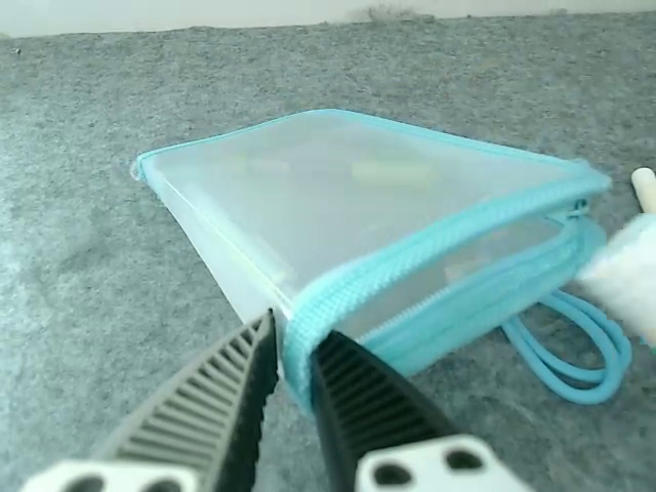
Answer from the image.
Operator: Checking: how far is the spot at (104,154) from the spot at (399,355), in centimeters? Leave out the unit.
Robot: 23.7
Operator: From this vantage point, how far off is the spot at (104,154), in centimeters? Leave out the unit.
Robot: 28.2
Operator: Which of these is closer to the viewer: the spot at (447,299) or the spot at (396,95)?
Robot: spot at (447,299)
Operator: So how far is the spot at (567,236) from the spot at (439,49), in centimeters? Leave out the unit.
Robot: 25.8
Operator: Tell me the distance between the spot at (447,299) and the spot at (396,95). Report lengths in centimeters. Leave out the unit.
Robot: 22.5
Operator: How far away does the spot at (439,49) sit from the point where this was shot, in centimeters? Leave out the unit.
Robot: 35.2
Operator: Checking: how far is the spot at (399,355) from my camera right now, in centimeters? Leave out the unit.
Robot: 12.4
